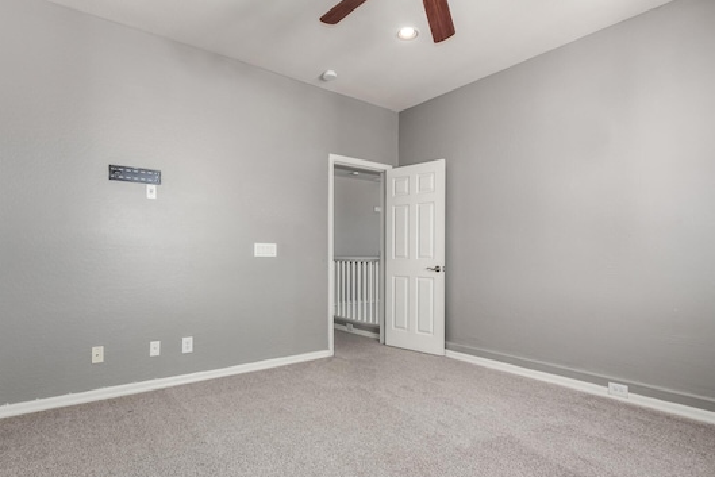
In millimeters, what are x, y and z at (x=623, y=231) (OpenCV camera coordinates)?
(2030, -49, 3002)

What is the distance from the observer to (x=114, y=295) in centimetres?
296

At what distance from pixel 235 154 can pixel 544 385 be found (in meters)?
3.36

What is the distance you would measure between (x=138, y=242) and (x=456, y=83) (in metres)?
3.34

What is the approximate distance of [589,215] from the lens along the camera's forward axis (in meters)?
3.20

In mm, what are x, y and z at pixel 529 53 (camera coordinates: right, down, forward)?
(1509, -1625, 3492)

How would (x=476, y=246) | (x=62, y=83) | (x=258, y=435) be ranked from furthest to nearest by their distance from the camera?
(x=476, y=246)
(x=62, y=83)
(x=258, y=435)

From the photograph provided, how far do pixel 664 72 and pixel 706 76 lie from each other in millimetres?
248

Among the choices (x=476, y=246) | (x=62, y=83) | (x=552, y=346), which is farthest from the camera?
(x=476, y=246)

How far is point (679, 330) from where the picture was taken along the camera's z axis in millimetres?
2716

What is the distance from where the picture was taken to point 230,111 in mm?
3603

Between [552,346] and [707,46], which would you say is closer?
[707,46]

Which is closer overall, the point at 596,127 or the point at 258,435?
the point at 258,435

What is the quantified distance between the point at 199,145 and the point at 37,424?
89.8 inches

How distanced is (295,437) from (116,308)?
5.67 ft

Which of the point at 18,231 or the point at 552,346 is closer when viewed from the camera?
the point at 18,231

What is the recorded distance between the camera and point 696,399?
2.62 m

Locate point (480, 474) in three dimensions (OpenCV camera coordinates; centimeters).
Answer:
(60, 115, 189)

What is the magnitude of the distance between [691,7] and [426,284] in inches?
120

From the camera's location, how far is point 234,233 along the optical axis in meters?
3.59

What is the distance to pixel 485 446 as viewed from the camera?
7.16 ft

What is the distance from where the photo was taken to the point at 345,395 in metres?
2.99

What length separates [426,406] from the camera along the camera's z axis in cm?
278
